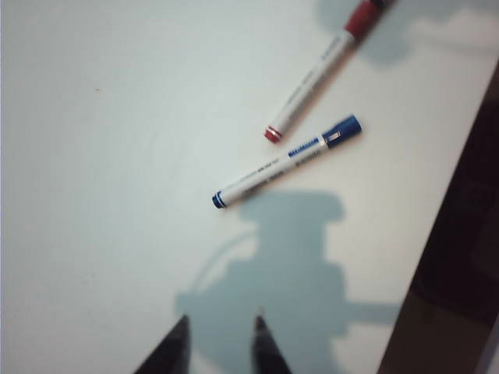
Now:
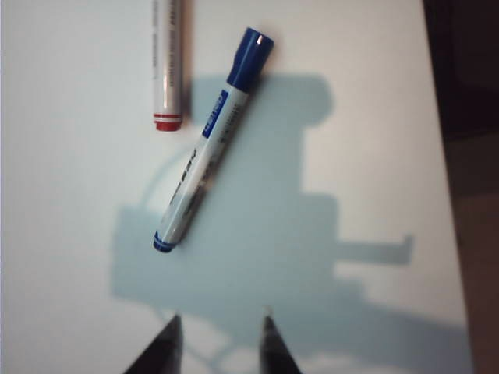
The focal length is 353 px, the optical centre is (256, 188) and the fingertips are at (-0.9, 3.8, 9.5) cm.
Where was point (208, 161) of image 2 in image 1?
[280, 170]
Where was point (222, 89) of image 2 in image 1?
[316, 137]
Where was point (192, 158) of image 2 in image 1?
[273, 162]
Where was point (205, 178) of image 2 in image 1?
[271, 179]
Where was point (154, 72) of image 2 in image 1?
[286, 106]
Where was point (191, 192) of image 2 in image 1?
[258, 181]
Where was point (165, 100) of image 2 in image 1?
[280, 123]
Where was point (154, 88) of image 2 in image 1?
[279, 114]
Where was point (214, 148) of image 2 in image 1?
[289, 165]
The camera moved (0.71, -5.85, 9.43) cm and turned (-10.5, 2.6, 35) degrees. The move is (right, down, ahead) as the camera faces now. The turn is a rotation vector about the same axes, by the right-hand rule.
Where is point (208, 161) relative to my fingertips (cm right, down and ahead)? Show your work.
In image 1: (280, 170)
Lens distortion: small
With the camera's turn undone = (280, 170) rotated by (10.5, -2.6, -35) degrees = (231, 102)
Shift in y = 102 - 161 = -59 px
Pixels from centre = 102 - 188 = -86 px
Depth = (focal length × move down - pixels from centre × move ahead) / shift = (353 × (-5.85) - (-86) × 9.43) / (-59) = (-2065.05 - (-810.98)) / (-59) = -1254.07 / (-59) = 21.3 cm
Right of the camera = (x - centre x) × depth / focal length = (208 - 256) × 21.3 / 353 = -2.9 cm
Down from the camera = (y - centre y) × depth / focal length = (161 - 188) × 21.3 / 353 = -1.6 cm
Offset = (right, down, depth) - fingertips = (-2.9, -1.6, 21.3) - (-0.9, 3.8, 9.5) = (-2.0, -5.4, 11.8) cm
Between the fingers? no
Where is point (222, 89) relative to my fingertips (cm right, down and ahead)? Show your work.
In image 1: (316, 137)
Lens distortion: small
With the camera's turn undone = (316, 137) rotated by (10.5, -2.6, -35) degrees = (242, 51)
Shift in y = 51 - 89 = -38 px
Pixels from centre = 51 - 188 = -137 px
Depth = (focal length × move down - pixels from centre × move ahead) / shift = (353 × (-5.85) - (-137) × 9.43) / (-38) = (-2065.05 - (-1291.91)) / (-38) = -773.14 / (-38) = 20.3 cm
Right of the camera = (x - centre x) × depth / focal length = (222 - 256) × 20.3 / 353 = -2.0 cm
Down from the camera = (y - centre y) × depth / focal length = (89 - 188) × 20.3 / 353 = -5.7 cm
Offset = (right, down, depth) - fingertips = (-2.0, -5.7, 20.3) - (-0.9, 3.8, 9.5) = (-1.1, -9.5, 10.8) cm
Between the fingers? no
